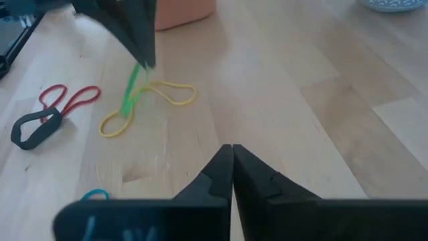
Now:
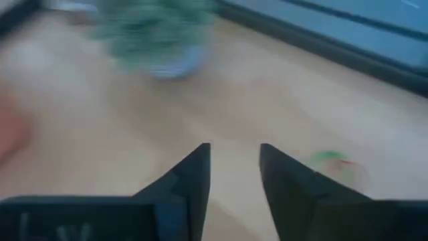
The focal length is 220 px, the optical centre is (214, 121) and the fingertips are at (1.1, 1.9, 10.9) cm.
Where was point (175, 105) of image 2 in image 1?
[375, 32]
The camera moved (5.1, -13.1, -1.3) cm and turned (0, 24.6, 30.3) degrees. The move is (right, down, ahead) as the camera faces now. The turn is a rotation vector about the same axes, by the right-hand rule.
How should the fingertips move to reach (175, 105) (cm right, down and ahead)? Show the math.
Same point in image 1: (375, 32)
Lens distortion: small
Corrected for the turn = (375, 32) rotated by (0, -24.6, -30.3) degrees = (209, 7)
Shift in y = 7 - 105 = -98 px
Pixels from centre = 7 - 121 = -114 px
Depth = (focal length * move down - pixels from centre * move ahead) / shift = (220 * (-13.1) - (-114) * (-1.3)) / (-98) = (-2882 - 148.2) / (-98) = -3030.2 / (-98) = 30.9 cm
Right of the camera = (x - centre x) * depth / focal length = (175 - 214) * 30.9 / 220 = -5.5 cm
Down from the camera = (y - centre y) * depth / focal length = (105 - 121) * 30.9 / 220 = -2.2 cm
From the fingertips = (right, down, depth) - fingertips = (-5.5, -2.2, 30.9) - (1.1, 1.9, 10.9) = (-6.6, -4.1, 20.0) cm
Between the fingers? no
